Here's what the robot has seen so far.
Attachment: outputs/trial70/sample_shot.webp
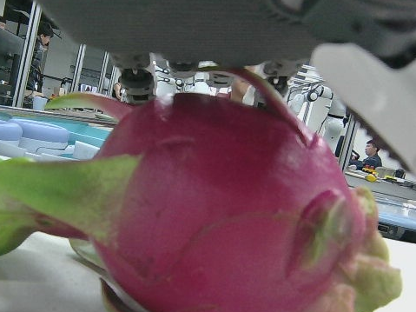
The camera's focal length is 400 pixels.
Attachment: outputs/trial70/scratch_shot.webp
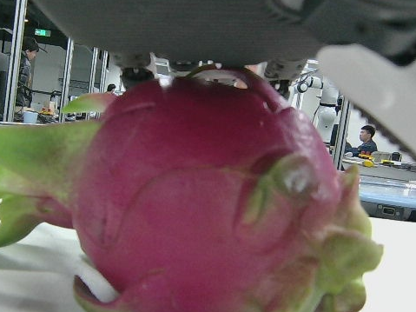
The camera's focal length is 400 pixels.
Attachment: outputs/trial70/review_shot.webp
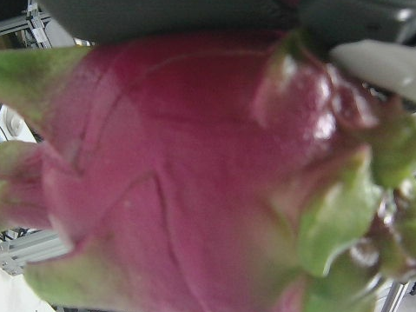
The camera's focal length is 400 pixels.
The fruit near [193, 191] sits 0.091 metres from the camera.
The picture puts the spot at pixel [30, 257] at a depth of 0.673 metres.
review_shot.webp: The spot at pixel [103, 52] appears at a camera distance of 0.101 metres.
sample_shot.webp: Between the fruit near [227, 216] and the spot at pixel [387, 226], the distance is 0.534 metres.
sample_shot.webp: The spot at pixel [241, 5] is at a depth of 0.086 metres.
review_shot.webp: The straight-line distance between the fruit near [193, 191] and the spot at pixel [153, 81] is 0.027 metres.
